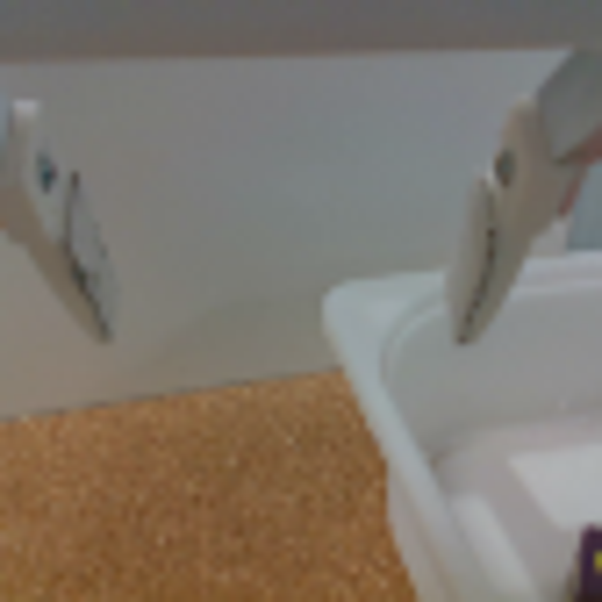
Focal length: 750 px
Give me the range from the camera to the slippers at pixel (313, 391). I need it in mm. Not in view
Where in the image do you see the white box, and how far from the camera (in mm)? (433, 361), 381 millimeters
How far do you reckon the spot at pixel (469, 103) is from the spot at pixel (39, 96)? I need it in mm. Approx. 224 millimeters
